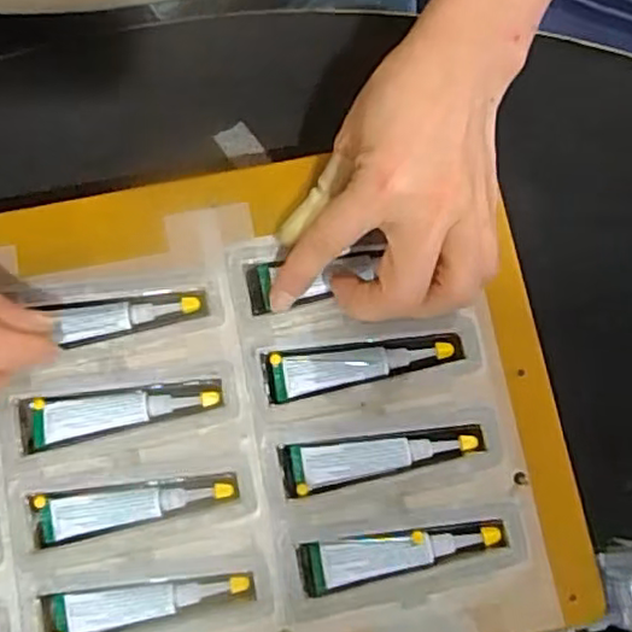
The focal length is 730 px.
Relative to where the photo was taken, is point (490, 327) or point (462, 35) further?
point (490, 327)

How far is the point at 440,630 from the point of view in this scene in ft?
1.081

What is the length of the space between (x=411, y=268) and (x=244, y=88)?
0.157 m

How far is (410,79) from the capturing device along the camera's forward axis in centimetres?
29.4

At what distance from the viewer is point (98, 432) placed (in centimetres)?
33.2

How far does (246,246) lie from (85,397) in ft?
0.327

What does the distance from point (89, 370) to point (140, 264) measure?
5.2 centimetres

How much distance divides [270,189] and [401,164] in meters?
0.077

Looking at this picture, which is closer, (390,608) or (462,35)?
(462,35)

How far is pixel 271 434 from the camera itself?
1.091 feet

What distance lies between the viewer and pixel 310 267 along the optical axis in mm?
313

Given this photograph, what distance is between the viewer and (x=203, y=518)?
33.1 centimetres

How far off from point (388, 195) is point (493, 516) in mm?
151

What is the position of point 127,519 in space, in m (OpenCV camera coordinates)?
(-0.083, 0.086, 0.329)

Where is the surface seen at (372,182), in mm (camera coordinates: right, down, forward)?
(22, -55, 288)

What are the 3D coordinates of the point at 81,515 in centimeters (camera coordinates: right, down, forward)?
(-10.4, 8.5, 33.0)

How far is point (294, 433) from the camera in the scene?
1.094ft

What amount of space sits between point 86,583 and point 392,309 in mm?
177

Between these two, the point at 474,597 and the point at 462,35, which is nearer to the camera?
the point at 462,35

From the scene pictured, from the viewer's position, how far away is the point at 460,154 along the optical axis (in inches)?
11.54

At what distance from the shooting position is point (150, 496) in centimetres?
33.1
